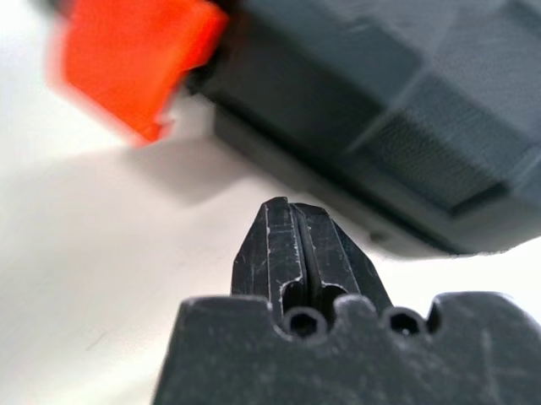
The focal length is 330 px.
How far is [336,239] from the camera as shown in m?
0.074

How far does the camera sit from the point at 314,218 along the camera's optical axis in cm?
8.1

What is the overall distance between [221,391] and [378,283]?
38mm

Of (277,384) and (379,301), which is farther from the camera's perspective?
(379,301)

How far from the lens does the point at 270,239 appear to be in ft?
0.242

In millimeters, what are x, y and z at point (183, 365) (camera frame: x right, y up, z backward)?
(-11, -21, -42)

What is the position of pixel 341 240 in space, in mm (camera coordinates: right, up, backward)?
(17, -9, -75)

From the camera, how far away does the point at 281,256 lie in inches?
2.70

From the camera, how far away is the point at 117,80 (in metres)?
0.083

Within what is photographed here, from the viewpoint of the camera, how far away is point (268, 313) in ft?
0.164

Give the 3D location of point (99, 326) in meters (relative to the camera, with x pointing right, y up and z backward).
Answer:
(-0.057, -0.043, -0.113)

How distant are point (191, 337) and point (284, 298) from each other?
21 mm

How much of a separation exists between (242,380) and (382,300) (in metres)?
0.032

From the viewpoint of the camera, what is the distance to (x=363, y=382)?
4.1 centimetres

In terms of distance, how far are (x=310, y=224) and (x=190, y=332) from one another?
4.1 centimetres

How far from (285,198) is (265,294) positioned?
3.4cm

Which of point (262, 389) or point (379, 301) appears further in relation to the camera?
point (379, 301)

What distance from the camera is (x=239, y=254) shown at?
2.89 inches

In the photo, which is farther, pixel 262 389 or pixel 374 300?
pixel 374 300

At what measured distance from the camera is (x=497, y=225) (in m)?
0.095
